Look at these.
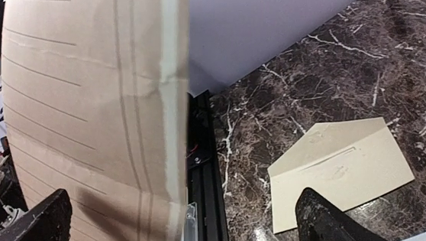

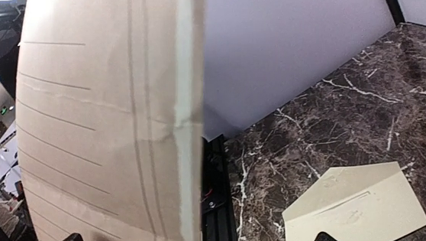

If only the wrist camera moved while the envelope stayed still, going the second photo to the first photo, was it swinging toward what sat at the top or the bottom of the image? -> the bottom
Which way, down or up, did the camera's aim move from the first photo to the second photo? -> up
